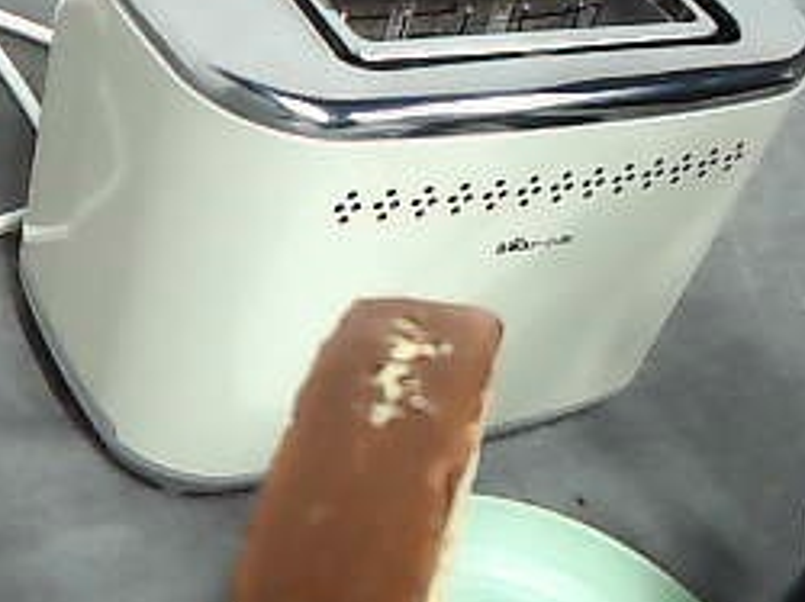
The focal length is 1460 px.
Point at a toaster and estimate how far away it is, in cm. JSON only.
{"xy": [526, 127], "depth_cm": 44.0}
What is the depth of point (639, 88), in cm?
45.7
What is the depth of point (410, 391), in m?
0.124
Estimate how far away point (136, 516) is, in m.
0.519
